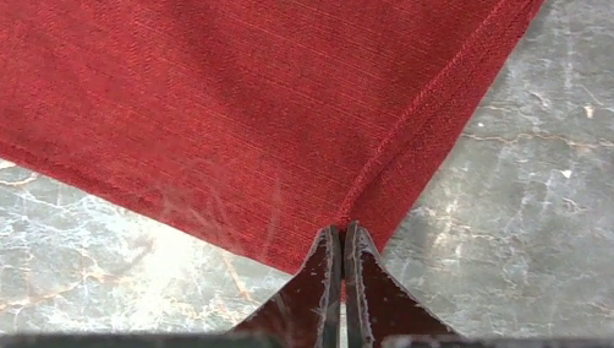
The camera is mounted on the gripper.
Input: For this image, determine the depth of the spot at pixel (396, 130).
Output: 19.6 centimetres.
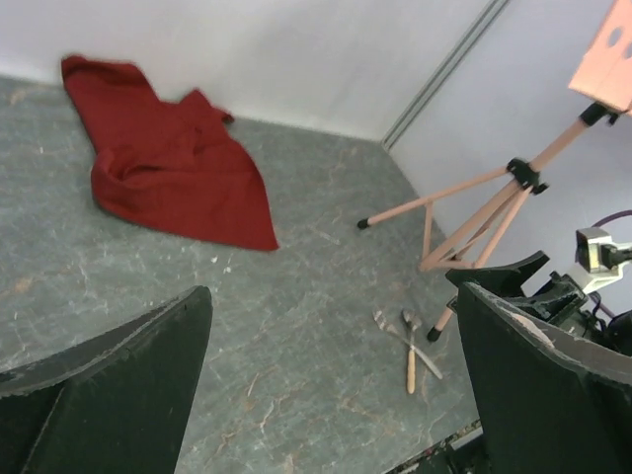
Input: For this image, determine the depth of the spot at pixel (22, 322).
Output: 45.6 centimetres.
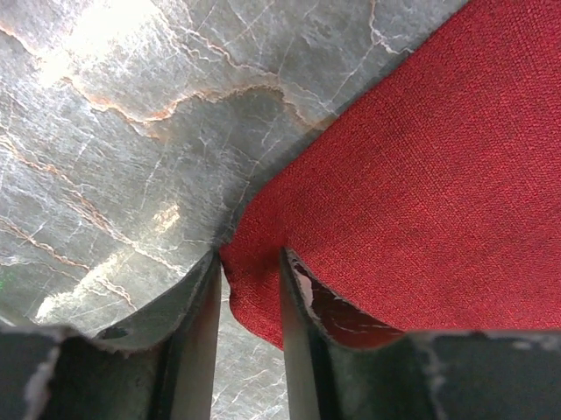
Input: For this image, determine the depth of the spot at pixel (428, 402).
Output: 3.1 centimetres.
